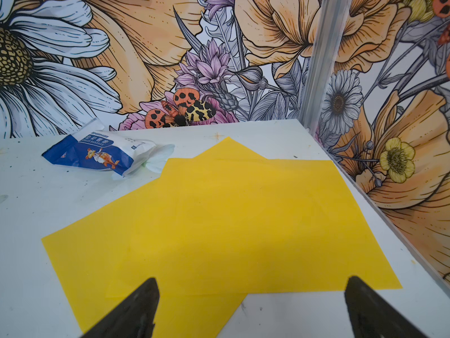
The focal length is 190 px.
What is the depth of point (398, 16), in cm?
26.3
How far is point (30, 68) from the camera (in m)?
0.31
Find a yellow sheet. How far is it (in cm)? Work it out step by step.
Pixel: (241, 223)
Edges: (60, 280), (355, 202)
Apparent size = √((355 - 60)² + (280 - 202)²) = 305 px
Real size ≈ 36.1 cm
Depth = focal length · real size / apparent size = 190 · 36.1 / 305 = 22.5 cm
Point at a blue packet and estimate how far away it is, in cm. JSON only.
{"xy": [91, 149], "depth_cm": 28.5}
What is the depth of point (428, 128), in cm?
24.5
